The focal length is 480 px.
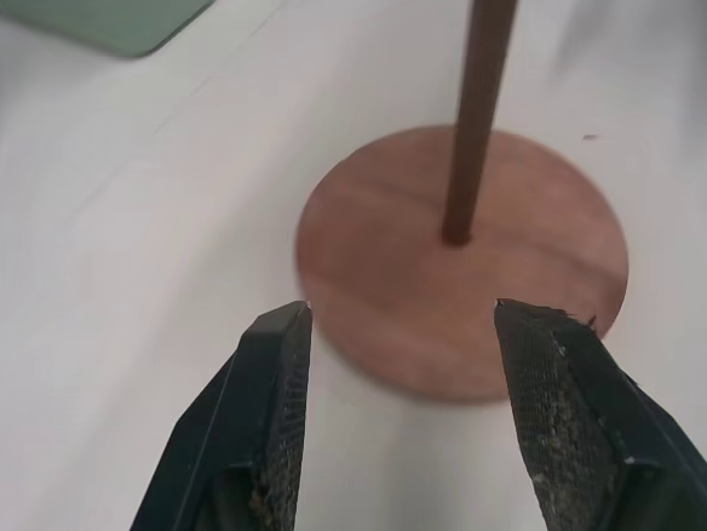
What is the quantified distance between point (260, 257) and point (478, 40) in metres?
0.140

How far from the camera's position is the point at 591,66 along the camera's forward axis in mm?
278

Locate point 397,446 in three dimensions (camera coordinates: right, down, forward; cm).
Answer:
(1.7, 6.8, 17.8)

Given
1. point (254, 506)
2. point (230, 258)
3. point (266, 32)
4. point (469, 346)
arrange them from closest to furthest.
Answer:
point (254, 506), point (469, 346), point (230, 258), point (266, 32)

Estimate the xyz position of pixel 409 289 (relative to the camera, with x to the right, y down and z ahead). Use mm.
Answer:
(23, 10, 201)

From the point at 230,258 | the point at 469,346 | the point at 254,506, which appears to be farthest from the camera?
the point at 230,258

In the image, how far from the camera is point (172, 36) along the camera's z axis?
0.348m

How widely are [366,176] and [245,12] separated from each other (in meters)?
0.209

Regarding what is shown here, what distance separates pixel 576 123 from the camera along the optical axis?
254 mm

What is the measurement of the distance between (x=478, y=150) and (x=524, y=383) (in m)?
0.111

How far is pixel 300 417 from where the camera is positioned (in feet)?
0.269

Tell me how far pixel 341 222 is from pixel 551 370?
0.157 metres

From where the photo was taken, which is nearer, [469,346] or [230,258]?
[469,346]

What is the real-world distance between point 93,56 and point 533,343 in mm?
375

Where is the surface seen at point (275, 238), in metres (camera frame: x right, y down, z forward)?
(-0.038, -0.013, 0.238)

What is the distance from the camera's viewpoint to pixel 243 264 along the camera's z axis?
232 millimetres

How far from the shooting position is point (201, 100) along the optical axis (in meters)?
0.305

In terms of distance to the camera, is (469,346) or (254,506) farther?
(469,346)

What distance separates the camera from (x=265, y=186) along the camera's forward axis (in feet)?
0.842

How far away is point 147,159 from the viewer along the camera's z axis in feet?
0.920

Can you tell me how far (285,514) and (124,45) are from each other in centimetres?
36.2

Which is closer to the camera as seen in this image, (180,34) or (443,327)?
(443,327)

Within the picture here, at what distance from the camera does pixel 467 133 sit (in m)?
0.168
